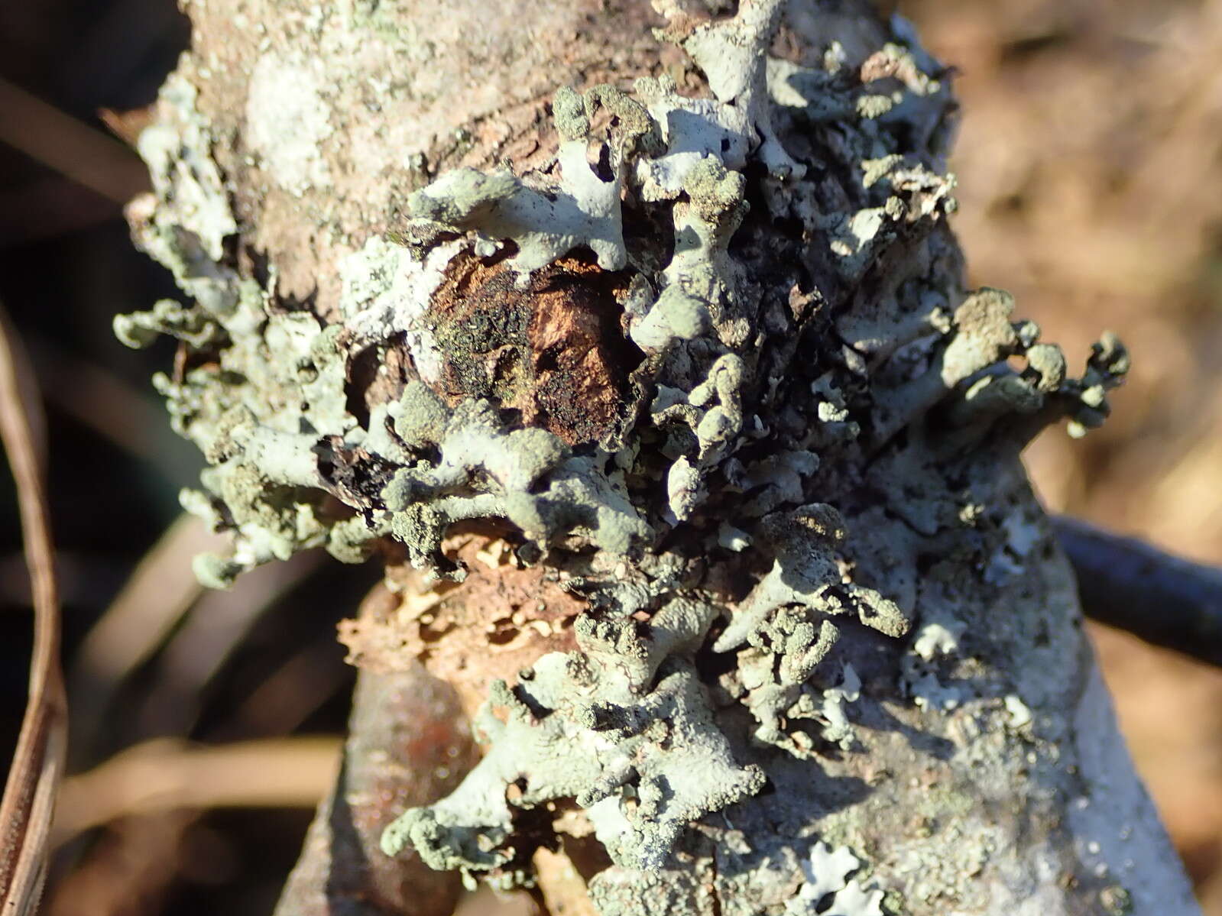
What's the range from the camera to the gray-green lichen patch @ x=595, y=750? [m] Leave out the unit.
0.059
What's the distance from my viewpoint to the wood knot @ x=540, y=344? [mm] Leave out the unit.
55
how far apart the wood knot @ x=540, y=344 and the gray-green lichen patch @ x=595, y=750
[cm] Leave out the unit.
1.4
